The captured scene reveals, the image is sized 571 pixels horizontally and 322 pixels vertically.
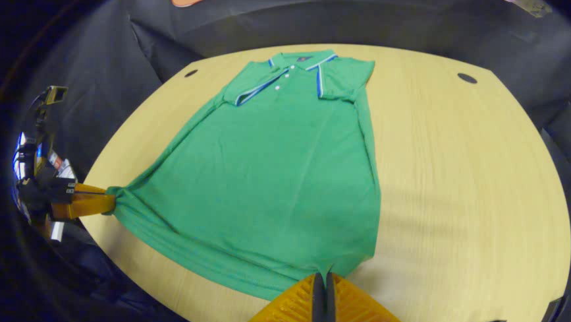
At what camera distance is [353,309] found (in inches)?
3.09

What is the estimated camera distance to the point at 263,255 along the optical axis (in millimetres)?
197

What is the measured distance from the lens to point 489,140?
21.6 cm

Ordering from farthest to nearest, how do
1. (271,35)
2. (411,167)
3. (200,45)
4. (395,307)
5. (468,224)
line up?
1. (200,45)
2. (271,35)
3. (411,167)
4. (468,224)
5. (395,307)

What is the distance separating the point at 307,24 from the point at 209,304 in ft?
2.487

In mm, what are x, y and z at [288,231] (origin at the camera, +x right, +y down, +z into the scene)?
(1, 82, 210)

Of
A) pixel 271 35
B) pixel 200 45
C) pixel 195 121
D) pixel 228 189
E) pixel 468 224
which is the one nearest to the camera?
pixel 468 224

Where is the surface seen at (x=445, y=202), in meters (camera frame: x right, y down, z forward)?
(0.177, 0.048, 0.182)

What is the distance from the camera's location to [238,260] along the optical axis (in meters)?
0.199

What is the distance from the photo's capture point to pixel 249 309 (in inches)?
6.32

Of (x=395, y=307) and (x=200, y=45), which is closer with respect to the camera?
(x=395, y=307)

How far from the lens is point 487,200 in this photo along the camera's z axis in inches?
6.40

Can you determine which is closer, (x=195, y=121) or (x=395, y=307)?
(x=395, y=307)

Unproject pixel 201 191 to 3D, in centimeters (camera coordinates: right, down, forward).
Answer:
(-11.7, 4.4, 27.5)

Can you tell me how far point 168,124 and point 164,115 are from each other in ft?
0.236

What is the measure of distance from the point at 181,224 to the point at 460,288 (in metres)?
0.340

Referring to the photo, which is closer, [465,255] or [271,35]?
[465,255]

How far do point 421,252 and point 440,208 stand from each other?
0.203 feet

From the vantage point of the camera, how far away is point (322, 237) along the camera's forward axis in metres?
0.196

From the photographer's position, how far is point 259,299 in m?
0.167

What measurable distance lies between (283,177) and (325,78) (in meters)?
0.253

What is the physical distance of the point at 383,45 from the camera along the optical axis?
1.659ft

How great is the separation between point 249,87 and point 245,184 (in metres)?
0.261
